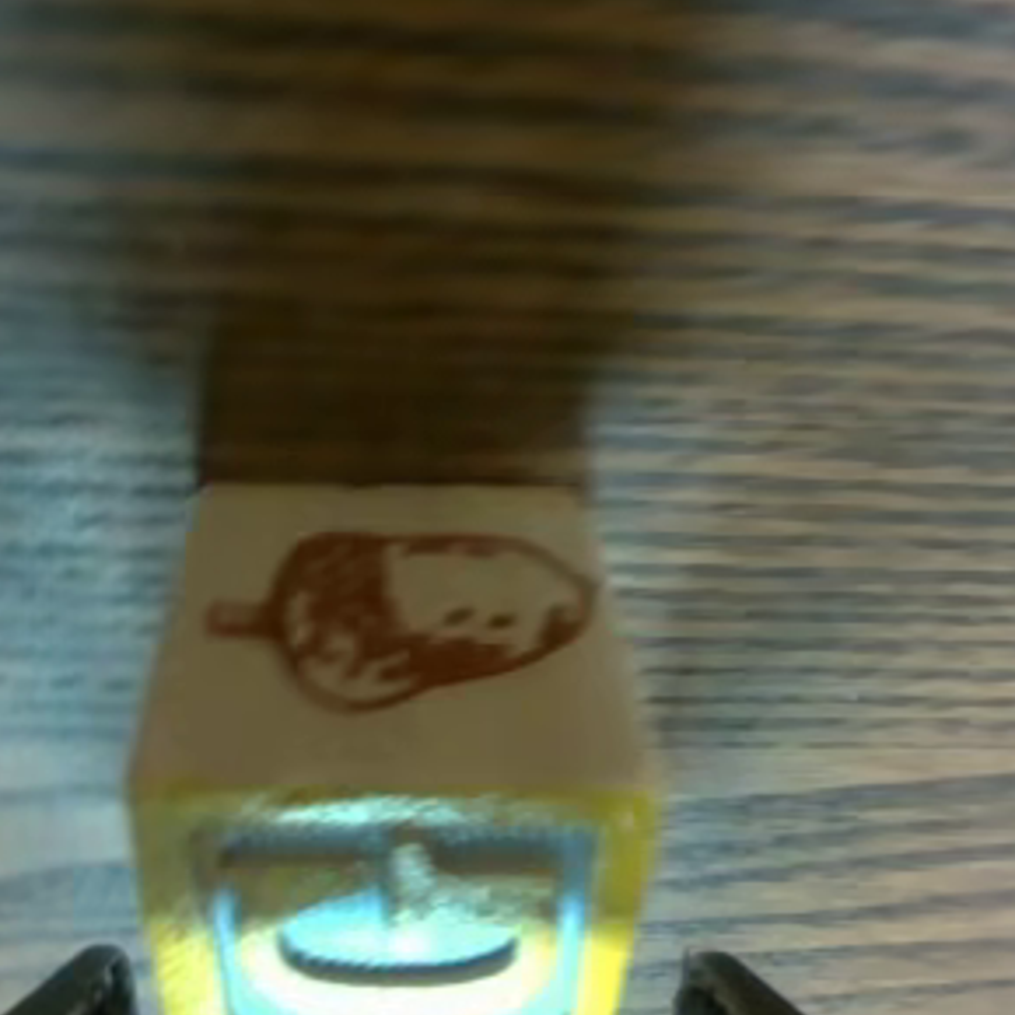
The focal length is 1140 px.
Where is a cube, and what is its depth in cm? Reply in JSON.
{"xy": [390, 771], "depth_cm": 7.0}
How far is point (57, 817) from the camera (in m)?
0.11
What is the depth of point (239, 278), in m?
0.07
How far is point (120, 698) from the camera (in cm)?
9.8
